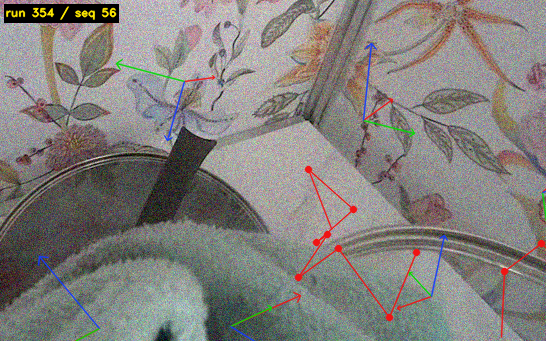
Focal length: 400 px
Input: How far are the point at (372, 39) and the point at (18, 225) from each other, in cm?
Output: 60 cm
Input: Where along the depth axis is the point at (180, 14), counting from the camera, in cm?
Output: 51 cm
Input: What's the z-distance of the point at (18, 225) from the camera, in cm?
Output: 39 cm
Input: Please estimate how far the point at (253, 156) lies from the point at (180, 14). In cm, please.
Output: 27 cm
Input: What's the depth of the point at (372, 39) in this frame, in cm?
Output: 71 cm
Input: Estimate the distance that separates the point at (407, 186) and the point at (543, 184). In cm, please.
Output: 19 cm
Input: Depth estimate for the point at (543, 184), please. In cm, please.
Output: 60 cm
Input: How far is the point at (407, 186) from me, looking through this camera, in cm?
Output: 75 cm
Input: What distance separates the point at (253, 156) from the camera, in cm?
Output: 69 cm
